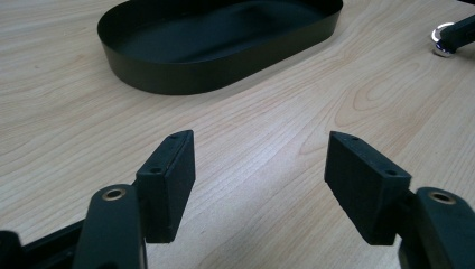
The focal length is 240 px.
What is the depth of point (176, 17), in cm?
30.3
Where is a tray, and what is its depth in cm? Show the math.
Location: (185, 46)
Opposite edges: (103, 47), (307, 47)
Apparent span = 307 - 103 = 204 px
Actual span ≈ 20.1 cm
Depth = focal length * actual span / apparent span = 240 * 20.1 / 204 = 23.6 cm
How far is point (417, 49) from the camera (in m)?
0.284
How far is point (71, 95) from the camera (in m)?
0.203
